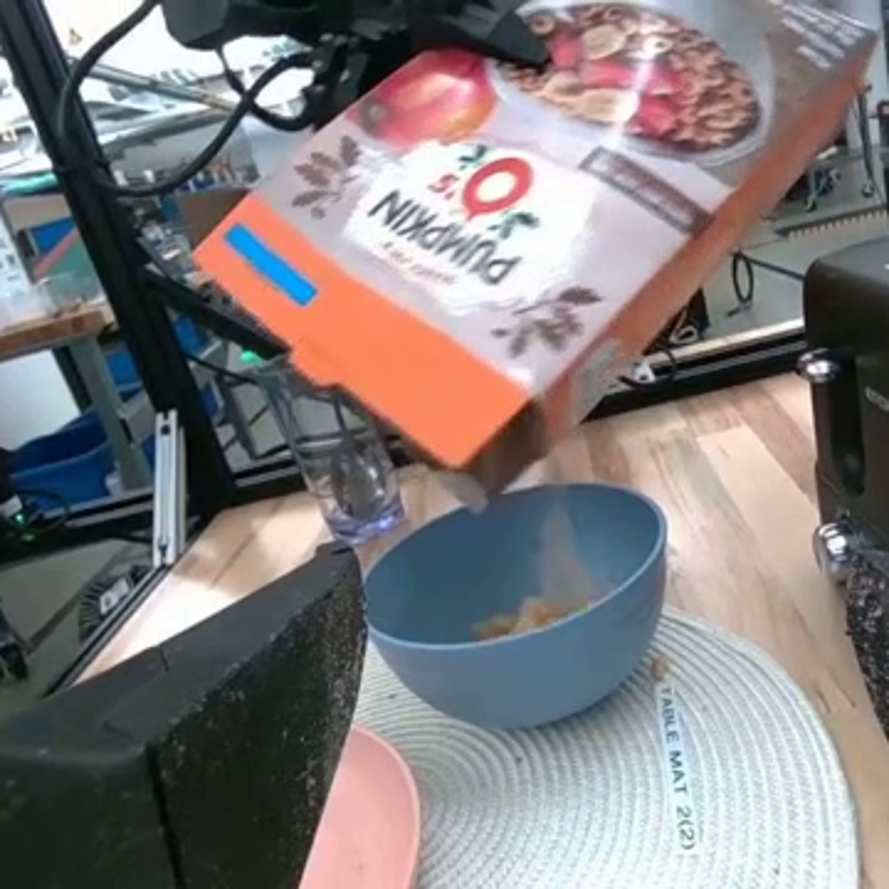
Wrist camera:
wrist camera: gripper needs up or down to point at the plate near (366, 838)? down
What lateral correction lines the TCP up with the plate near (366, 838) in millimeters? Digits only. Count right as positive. -77
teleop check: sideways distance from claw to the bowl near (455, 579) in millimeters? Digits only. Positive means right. -52
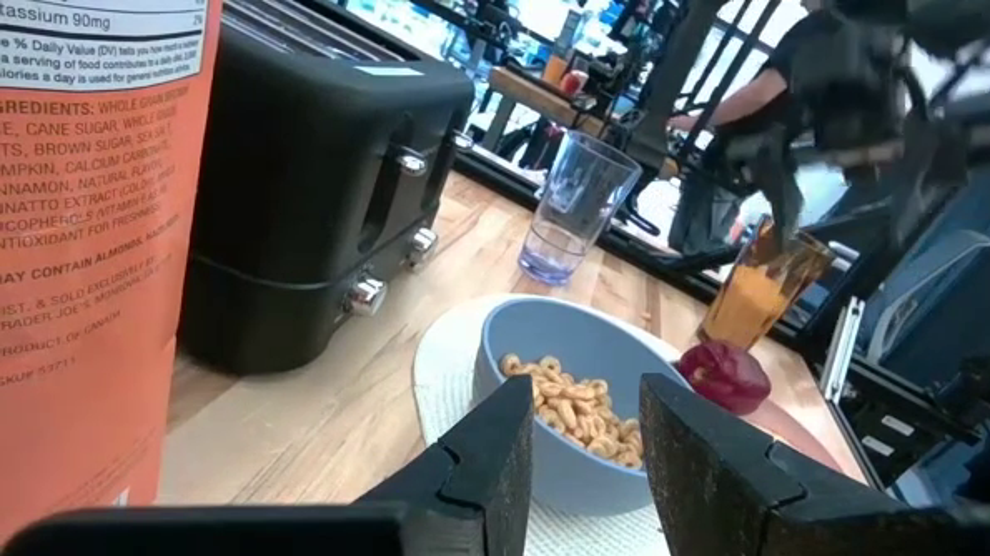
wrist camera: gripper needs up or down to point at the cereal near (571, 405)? down
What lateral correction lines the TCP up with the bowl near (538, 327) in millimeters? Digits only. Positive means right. -10
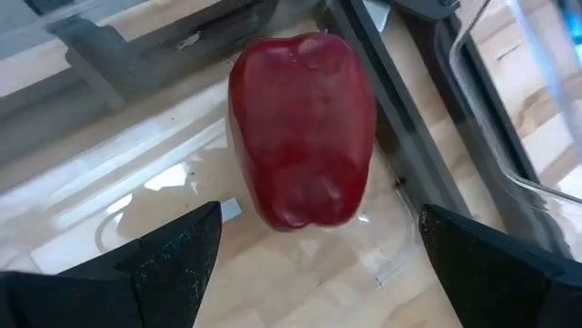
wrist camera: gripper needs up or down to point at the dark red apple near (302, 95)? up
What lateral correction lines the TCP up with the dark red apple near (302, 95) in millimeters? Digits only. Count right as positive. -7
